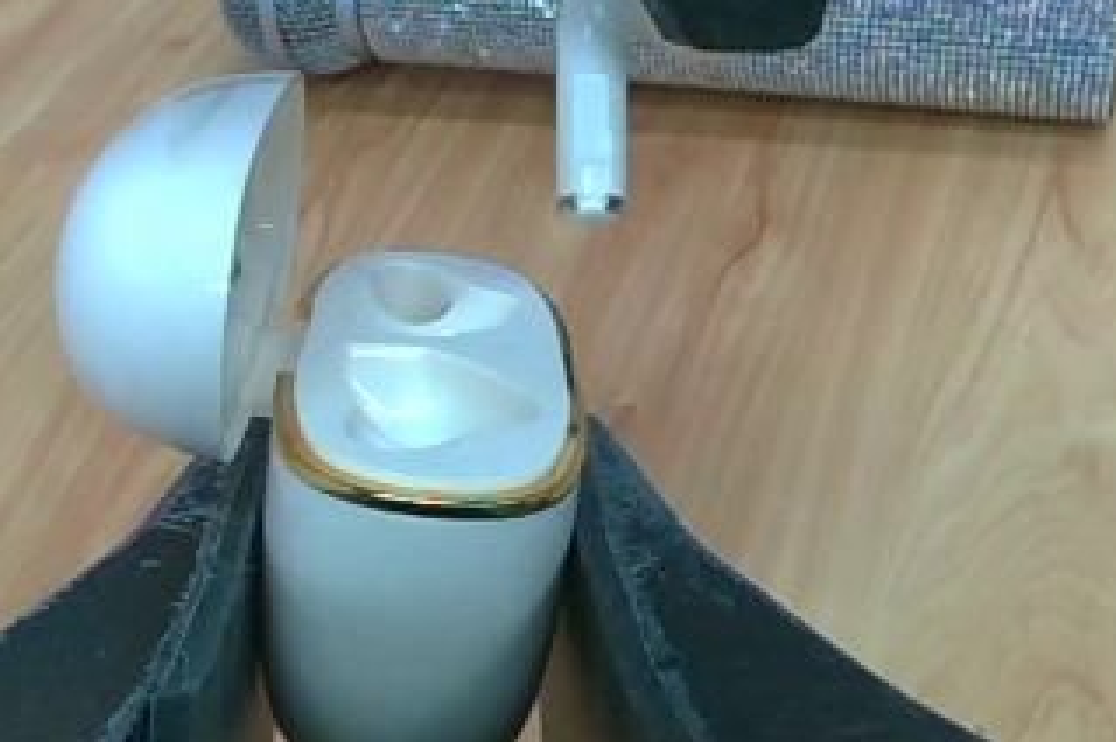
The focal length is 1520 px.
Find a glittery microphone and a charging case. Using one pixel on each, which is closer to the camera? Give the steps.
Glittery microphone: pixel (974, 29), depth ≈ 33.6 cm
Charging case: pixel (407, 390), depth ≈ 10.6 cm
Depths: 10.6 < 33.6
Closer to the camera: charging case
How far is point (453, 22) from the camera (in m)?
0.389
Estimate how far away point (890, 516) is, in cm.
28.7
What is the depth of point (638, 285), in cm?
34.5
